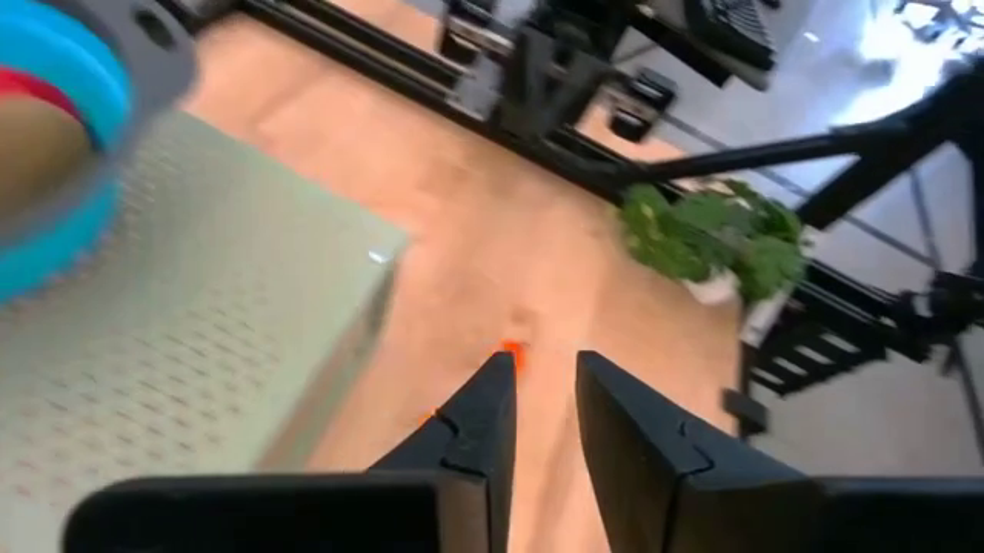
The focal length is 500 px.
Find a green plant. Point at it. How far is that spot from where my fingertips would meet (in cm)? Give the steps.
Where the fingertips would meet: pixel (542, 368), depth ≈ 11.0 cm
Green plant: pixel (715, 237), depth ≈ 54.6 cm
Ahead = object depth − fingertip depth = 54.6 − 11.0 = 43.6 cm
Right of the fingertips ≈ 23.2 cm
Down from the fingertips ≈ -6.8 cm
Straight-line distance = √(ahead² + right² + down²) = √(43.6² + 23.2² + (-6.8)²) = 49.9 cm
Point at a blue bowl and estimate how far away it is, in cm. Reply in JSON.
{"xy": [62, 171], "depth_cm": 22.0}
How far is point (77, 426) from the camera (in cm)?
21.9
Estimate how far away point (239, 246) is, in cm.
28.8
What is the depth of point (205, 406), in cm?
24.0
